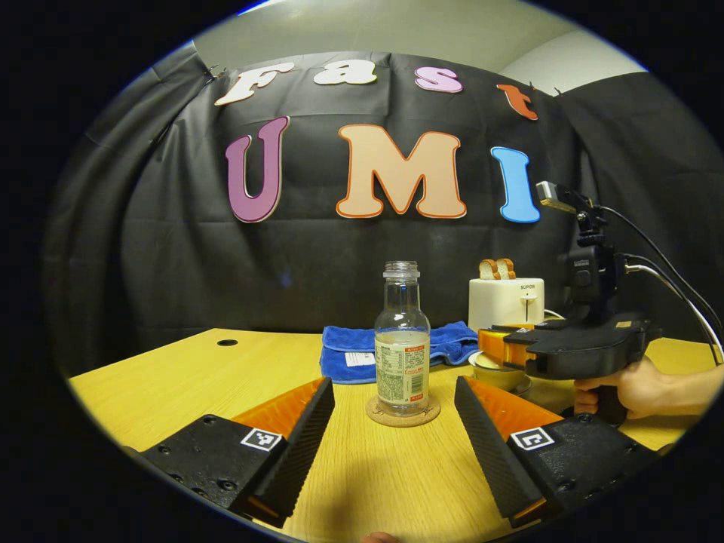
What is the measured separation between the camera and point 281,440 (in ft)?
0.223

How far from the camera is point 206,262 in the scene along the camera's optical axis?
59.9cm

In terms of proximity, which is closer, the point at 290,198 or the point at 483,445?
the point at 483,445

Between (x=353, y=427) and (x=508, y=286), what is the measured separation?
0.381 meters

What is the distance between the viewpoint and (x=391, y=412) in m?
0.222

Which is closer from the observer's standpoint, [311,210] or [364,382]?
[364,382]

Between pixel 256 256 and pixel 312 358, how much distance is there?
0.341 meters

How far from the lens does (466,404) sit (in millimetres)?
110

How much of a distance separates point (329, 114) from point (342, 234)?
0.424 metres

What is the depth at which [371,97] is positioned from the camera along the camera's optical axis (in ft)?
1.861

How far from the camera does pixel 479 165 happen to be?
1.925 feet

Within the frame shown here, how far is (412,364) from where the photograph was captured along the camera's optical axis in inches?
8.49

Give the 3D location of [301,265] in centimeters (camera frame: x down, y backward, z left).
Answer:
(-1.7, -59.9, 15.5)

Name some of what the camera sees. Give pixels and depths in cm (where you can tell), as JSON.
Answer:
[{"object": "round coaster", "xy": [403, 414], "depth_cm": 21.8}, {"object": "pale teacup", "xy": [497, 372], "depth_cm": 21.7}, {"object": "water bottle", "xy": [402, 343]}, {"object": "desk", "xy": [161, 380]}]

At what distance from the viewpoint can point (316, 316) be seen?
2.022 ft

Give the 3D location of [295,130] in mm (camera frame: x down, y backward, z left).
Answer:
(-454, -560, 205)

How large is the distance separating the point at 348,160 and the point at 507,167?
48.4 cm

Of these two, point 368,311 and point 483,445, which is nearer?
point 483,445
